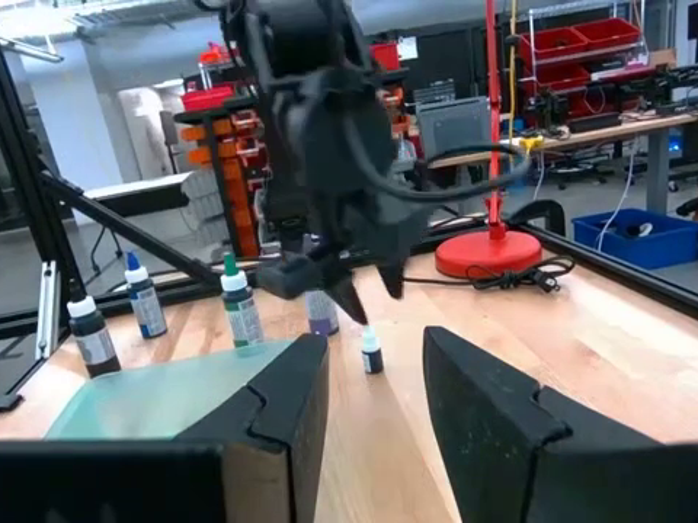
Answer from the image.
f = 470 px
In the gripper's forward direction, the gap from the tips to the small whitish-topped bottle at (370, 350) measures 11.8 inches.
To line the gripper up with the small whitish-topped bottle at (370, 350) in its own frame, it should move 1.0 inches to the right and 7.2 inches down.
